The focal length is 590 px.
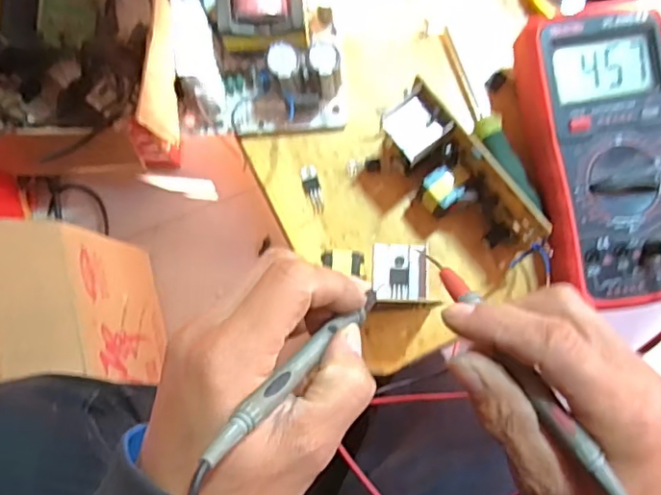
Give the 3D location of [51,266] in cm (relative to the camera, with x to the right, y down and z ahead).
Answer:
(-28.3, 2.2, 64.7)

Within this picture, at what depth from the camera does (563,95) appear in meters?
0.350

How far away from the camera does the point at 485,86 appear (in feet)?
1.312

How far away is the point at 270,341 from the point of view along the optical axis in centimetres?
23.8

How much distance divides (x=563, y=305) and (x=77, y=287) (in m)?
0.570

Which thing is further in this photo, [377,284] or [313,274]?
[377,284]

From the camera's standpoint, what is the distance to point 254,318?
0.238 meters

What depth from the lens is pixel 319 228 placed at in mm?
395

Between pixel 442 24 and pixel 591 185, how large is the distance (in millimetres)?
152

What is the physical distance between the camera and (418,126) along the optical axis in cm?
34.9

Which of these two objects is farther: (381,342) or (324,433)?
(381,342)

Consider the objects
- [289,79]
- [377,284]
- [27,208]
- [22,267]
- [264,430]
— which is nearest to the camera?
[264,430]

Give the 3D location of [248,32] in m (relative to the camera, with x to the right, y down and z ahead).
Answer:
(-0.047, -0.129, 0.372)

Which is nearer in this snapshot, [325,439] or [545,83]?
[325,439]

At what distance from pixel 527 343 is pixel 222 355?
0.391 ft

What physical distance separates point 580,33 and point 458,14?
3.55 inches

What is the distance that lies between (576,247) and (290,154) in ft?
0.636

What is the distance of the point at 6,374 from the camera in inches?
22.87

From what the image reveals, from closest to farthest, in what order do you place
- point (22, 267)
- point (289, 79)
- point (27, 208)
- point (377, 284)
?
point (377, 284) → point (289, 79) → point (22, 267) → point (27, 208)

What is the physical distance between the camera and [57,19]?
3.147 ft

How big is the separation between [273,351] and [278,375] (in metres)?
0.012

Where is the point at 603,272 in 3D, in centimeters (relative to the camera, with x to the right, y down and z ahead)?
(16.7, 1.5, 34.5)

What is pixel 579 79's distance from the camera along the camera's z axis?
35.1cm
